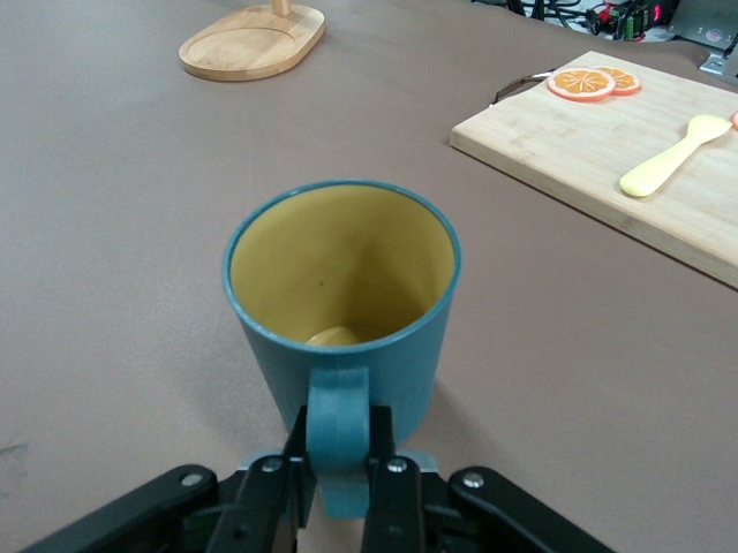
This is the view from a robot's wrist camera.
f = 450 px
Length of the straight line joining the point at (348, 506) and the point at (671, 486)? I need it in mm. roughly 145 mm
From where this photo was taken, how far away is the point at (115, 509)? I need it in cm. roughly 9.9 cm
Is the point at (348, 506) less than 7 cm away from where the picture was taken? no
